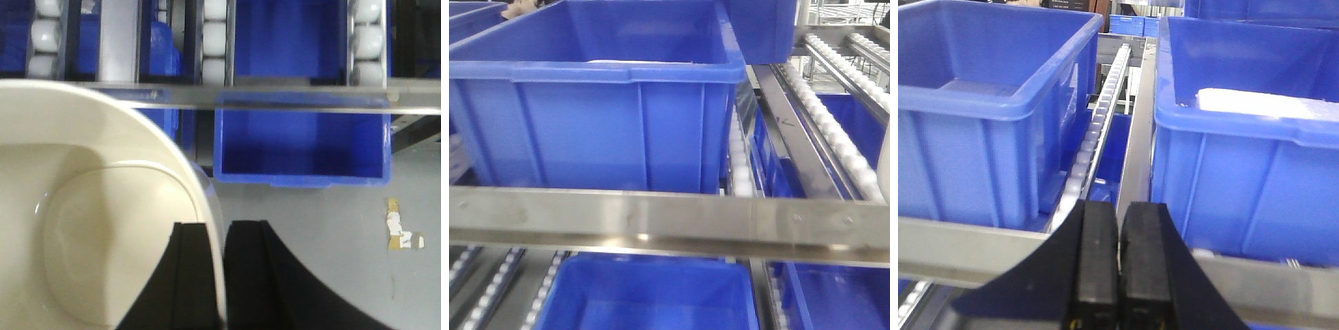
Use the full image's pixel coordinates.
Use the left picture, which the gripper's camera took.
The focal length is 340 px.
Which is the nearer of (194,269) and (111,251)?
(194,269)

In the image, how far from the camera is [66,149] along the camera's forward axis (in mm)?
159

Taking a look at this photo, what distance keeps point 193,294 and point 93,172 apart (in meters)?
0.12

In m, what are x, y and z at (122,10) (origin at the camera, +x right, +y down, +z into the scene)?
(-0.089, -0.131, 0.312)

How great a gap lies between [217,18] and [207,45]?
0.097 feet

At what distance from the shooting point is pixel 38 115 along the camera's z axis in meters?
0.13

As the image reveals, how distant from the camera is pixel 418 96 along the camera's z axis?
0.32 metres

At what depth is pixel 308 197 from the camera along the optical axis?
0.95 meters

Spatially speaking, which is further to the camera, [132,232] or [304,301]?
[132,232]

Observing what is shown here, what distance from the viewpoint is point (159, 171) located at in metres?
0.17

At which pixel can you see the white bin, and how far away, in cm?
(89, 206), 17.5 cm

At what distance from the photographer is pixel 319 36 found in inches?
34.84

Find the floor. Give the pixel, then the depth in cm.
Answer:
(310, 254), 92.3 cm

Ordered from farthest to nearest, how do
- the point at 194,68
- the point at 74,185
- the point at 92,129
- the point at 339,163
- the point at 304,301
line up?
the point at 339,163 > the point at 194,68 > the point at 74,185 > the point at 92,129 > the point at 304,301

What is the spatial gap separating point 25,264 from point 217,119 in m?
0.60

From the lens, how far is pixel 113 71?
309 millimetres

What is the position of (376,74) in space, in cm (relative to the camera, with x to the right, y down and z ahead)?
(14.1, -7.2, 30.9)

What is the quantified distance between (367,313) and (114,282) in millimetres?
946

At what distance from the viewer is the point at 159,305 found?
0.07 metres
